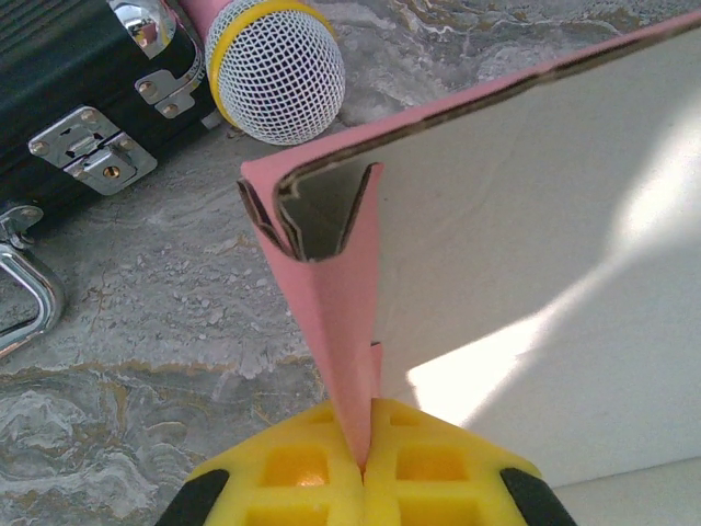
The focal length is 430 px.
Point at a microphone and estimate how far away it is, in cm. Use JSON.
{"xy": [276, 71], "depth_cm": 14.5}
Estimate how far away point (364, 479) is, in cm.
6.1
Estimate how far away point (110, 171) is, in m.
0.163
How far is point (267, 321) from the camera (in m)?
0.166
